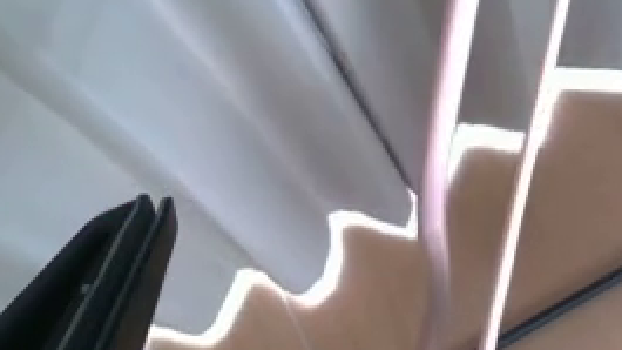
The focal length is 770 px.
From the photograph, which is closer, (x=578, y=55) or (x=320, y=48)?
(x=320, y=48)

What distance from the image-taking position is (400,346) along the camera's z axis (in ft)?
3.88

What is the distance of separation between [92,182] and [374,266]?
521 mm

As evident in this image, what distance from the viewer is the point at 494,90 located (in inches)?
43.00

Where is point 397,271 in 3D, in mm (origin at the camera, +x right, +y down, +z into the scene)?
(140, 154, 1227)

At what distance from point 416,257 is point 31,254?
1.877 ft

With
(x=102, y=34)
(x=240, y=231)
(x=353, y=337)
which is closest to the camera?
(x=102, y=34)

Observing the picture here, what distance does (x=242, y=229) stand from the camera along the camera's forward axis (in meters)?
1.05

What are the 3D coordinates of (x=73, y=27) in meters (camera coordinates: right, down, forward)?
(-0.196, -0.122, 0.685)

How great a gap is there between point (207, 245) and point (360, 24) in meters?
0.42

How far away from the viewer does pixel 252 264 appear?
1151mm

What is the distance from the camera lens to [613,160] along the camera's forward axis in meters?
1.18

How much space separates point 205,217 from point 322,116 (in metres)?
0.21

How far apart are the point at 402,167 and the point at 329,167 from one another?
0.10m

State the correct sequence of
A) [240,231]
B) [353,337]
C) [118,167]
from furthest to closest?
[353,337]
[240,231]
[118,167]

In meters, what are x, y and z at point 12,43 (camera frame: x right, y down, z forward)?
(-0.241, -0.106, 0.671)

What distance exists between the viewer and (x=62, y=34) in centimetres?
68.4

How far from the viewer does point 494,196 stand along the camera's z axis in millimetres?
1215

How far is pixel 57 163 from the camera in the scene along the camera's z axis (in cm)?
82.1

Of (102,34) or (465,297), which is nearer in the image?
(102,34)

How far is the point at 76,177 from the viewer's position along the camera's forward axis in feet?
2.79

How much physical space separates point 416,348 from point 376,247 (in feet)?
0.61
